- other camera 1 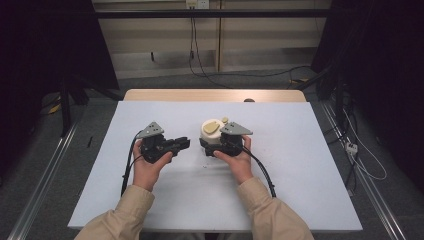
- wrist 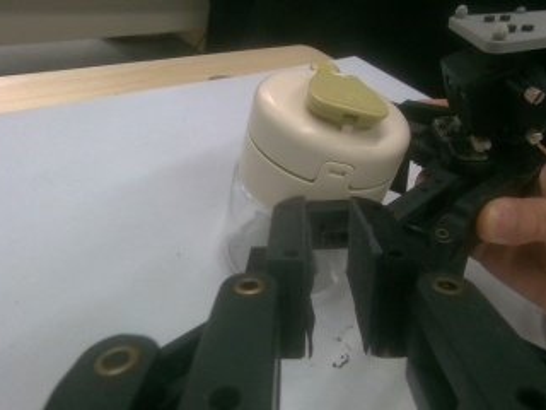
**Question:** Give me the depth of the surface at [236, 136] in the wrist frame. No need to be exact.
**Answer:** 35 cm

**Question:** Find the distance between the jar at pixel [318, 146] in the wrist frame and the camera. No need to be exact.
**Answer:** 15 cm

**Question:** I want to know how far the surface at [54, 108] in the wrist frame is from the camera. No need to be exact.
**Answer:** 32 cm

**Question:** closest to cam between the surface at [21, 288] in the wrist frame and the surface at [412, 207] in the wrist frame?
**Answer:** The surface at [412, 207] in the wrist frame

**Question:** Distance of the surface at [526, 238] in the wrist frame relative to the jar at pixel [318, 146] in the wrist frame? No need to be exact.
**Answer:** 10 cm

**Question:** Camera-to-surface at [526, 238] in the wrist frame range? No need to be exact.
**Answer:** 15 cm

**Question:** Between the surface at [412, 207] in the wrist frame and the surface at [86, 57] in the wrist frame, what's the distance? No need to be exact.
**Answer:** 207 cm

